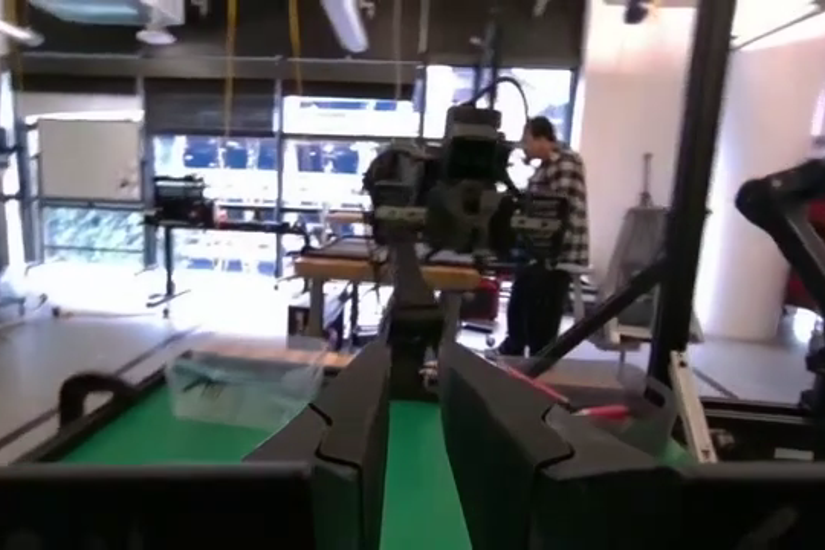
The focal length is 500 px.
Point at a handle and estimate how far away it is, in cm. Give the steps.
Pixel: (89, 382)
Opposite edges: (58, 406), (120, 379)
Span in pixels = √((120 - 58)² + (406 - 379)²) = 68 px
Actual span ≈ 9.0 cm
Depth = focal length · actual span / span in pixels = 500 · 9.0 / 68 = 66.2 cm
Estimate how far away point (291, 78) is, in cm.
442.7
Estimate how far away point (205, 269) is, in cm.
445.9
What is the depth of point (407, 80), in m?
4.403
